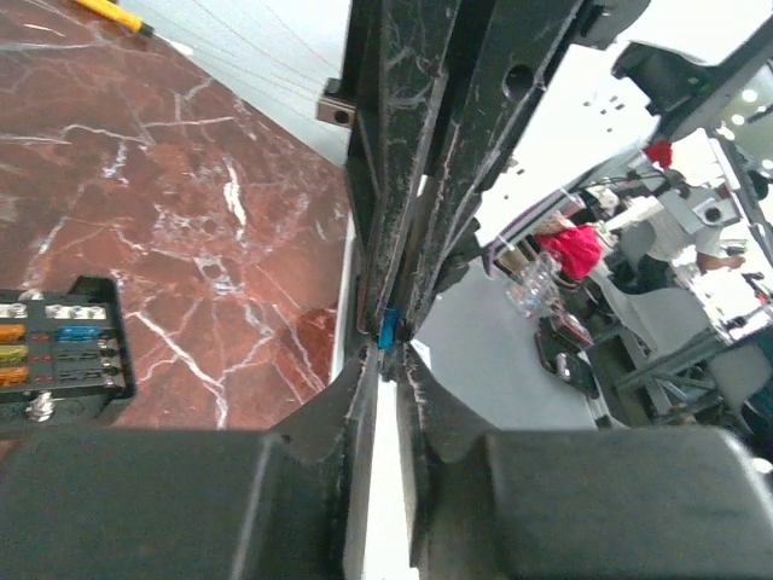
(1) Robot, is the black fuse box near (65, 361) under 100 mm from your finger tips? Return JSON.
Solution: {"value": false}
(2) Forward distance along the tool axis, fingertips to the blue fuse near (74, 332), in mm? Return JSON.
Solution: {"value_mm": 68}
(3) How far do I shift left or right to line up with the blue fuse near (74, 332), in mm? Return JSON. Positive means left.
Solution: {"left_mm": 170}
